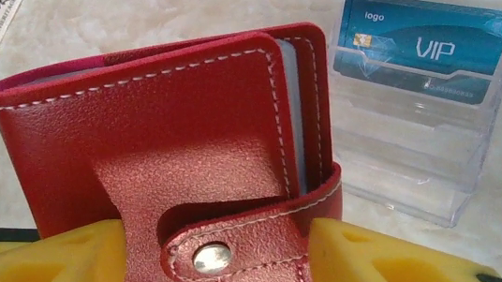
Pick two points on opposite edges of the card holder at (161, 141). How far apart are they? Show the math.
Physical size ≈ 8.0 cm
Edge pixels: (31, 212), (339, 165)
Size in the image = √((339 − 31)² + (212 − 165)²) = 312 px
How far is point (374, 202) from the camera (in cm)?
25.7
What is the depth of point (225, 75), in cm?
7.9
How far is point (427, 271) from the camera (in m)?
0.068
